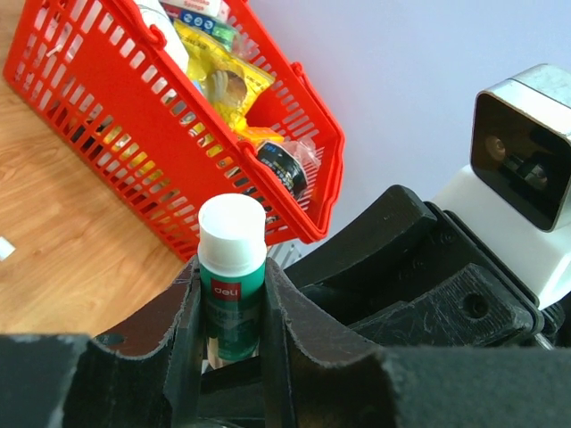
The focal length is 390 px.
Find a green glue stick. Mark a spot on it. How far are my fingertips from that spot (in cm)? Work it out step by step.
Where the fingertips would meet: at (232, 262), depth ≈ 14.9 cm
Green glue stick: at (233, 214), depth ≈ 10.2 cm
Ahead = object depth - fingertip depth = 10.2 - 14.9 = -4.7 cm
Right of the fingertips ≈ 0.1 cm
Down from the fingertips ≈ -1.8 cm
Distance = sqrt(ahead^2 + right^2 + down^2) = sqrt((-4.7)^2 + 0.1^2 + (-1.8)^2) = 5.0 cm
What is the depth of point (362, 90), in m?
0.67
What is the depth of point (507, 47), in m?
0.56
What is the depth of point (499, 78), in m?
0.58
